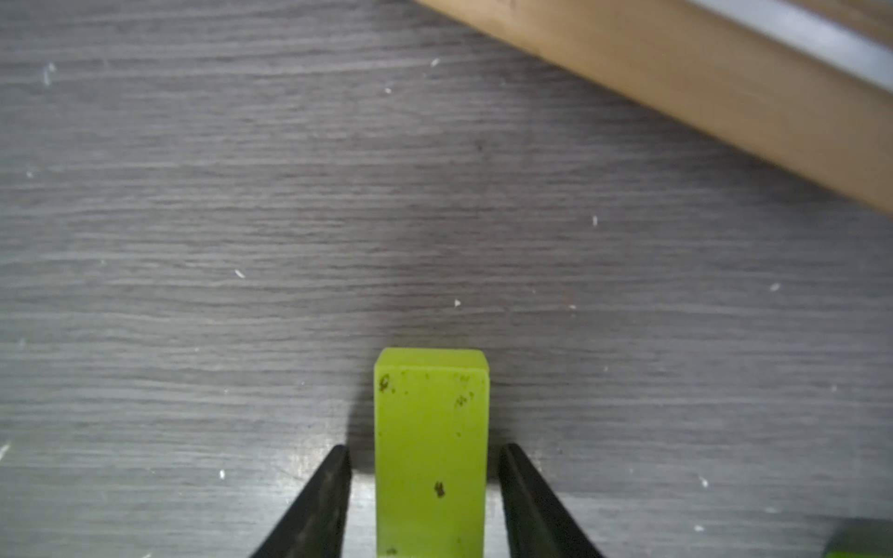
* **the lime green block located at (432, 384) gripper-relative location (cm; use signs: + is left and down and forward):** [0.0, -3.3, -0.5]
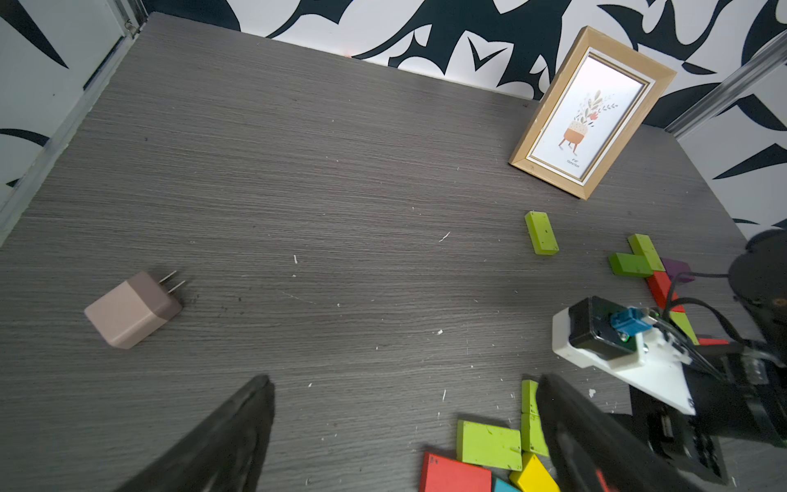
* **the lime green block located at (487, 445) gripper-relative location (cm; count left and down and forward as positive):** [-7.9, 18.4, 8.1]
